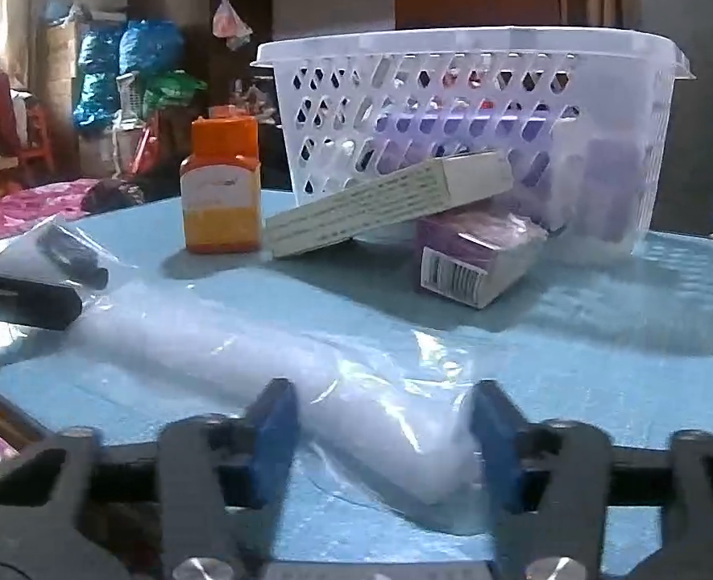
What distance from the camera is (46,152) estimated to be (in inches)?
130.27

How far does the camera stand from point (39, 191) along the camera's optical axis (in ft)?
7.190

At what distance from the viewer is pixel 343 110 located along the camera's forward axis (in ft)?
1.256

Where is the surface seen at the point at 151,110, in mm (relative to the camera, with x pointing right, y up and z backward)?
(-1143, 972, -3088)

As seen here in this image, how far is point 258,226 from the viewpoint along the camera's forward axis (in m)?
0.362

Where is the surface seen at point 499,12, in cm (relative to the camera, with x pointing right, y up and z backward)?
(61.7, 120.7, -238.1)

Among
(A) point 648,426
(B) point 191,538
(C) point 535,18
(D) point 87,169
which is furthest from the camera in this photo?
(D) point 87,169

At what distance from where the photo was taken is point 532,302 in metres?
0.278

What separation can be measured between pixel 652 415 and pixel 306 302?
0.539 feet

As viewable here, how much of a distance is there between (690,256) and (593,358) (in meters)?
0.189

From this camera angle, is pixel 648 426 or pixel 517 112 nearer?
pixel 648 426

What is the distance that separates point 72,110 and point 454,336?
3708mm

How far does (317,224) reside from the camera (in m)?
0.318

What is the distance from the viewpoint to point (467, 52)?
0.310 m

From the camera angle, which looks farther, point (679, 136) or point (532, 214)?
point (679, 136)

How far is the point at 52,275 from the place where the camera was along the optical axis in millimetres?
236

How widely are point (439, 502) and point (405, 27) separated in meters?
2.803
